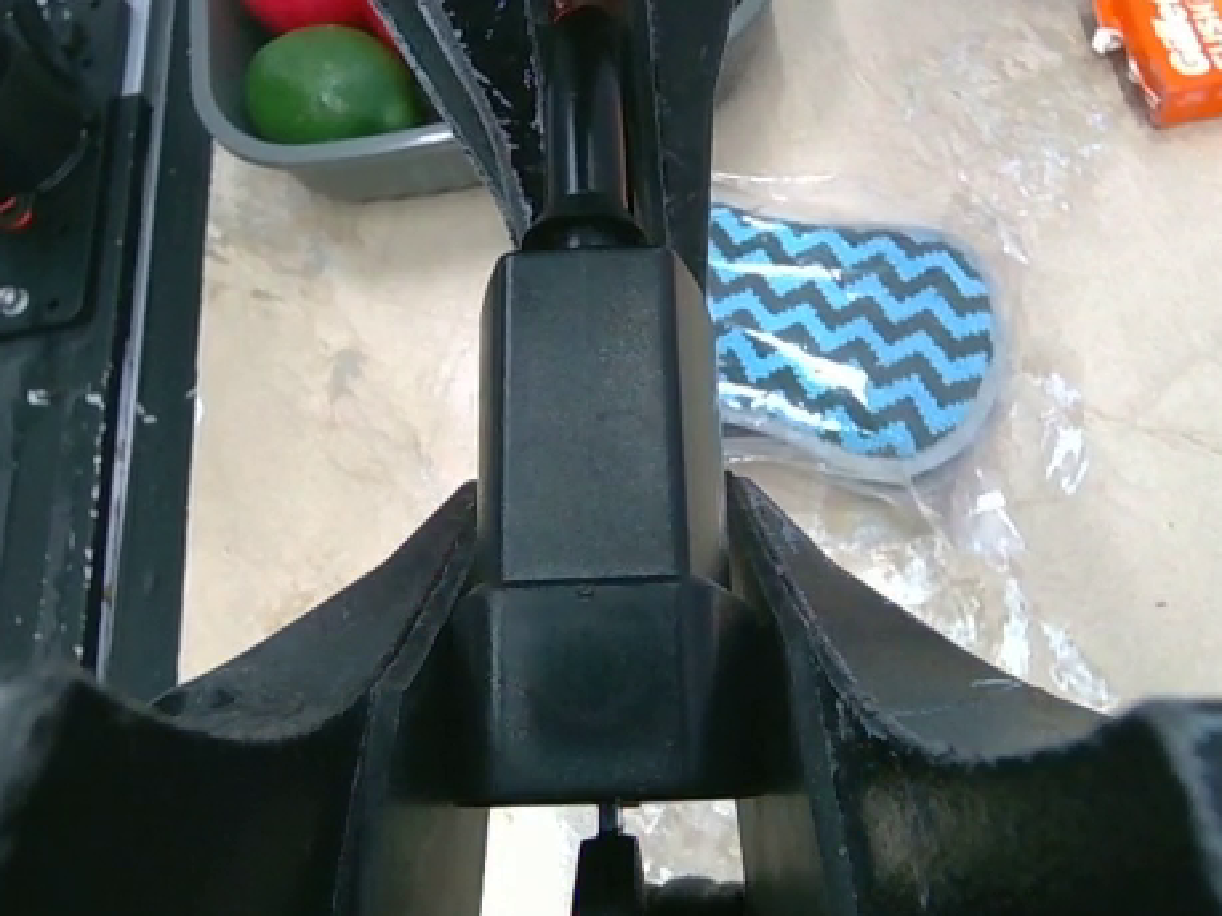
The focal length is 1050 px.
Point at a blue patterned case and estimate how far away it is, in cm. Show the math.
Position in the image: (858, 344)
Opposite edges: (832, 469), (865, 226)
Span in pixels = √((865 − 832)² + (469 − 226)²) = 245 px
Actual span ≈ 8.5 cm
Distance = focal length × actual span / span in pixels = 1050 × 8.5 / 245 = 36.4 cm
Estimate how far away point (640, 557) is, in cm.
8.1
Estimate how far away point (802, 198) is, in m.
0.40
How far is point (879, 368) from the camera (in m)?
0.34
